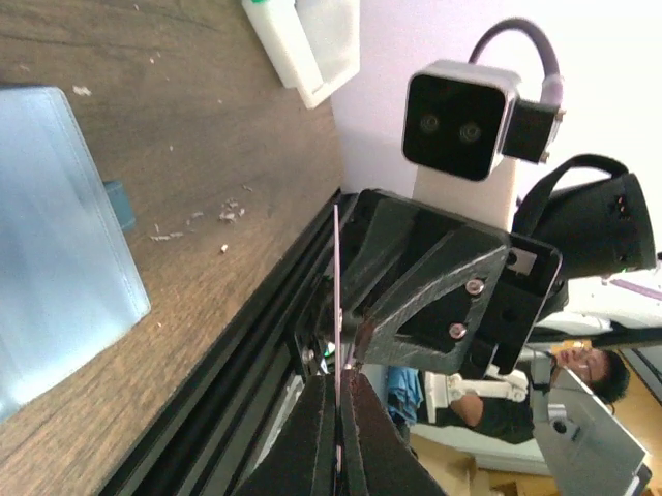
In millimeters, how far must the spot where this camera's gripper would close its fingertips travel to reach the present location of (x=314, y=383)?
12

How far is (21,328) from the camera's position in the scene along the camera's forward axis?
13.1 cm

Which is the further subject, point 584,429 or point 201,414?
point 584,429

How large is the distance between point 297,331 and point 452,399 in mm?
1151

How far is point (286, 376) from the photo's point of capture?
362 mm

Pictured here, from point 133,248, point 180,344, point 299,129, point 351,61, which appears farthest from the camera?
point 299,129

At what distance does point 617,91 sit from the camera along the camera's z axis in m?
0.561

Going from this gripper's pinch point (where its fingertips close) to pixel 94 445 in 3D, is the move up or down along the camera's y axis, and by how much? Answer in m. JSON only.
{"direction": "down", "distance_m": 0.048}

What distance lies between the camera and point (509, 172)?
0.592ft

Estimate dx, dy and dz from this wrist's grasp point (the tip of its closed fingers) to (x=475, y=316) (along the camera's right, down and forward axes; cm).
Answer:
(5.9, -0.7, 7.8)

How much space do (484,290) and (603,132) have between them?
56.6 centimetres

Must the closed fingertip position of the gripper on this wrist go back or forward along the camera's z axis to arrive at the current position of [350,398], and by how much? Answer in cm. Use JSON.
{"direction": "back", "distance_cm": 1.7}

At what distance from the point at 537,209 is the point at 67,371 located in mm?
245

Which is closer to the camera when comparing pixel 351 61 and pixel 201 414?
pixel 201 414

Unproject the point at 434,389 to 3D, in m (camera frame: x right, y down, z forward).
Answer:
(0.339, 0.468, 1.373)

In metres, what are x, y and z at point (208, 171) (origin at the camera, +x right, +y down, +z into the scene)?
(-0.086, -0.055, 0.276)

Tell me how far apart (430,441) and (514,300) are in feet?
12.326

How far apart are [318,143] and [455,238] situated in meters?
0.397

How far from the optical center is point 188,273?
245mm

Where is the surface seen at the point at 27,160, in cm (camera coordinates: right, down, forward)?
(-10.3, -3.0, 13.3)

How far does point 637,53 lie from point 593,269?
0.490m

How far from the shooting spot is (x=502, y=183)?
0.185 m

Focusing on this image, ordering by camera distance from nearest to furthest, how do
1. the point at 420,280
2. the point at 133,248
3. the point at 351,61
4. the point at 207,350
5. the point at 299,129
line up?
the point at 420,280
the point at 133,248
the point at 207,350
the point at 351,61
the point at 299,129

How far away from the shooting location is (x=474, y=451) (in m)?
3.329

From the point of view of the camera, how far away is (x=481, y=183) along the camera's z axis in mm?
191

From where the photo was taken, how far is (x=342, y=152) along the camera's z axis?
0.701 m

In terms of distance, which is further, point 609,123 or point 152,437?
point 609,123
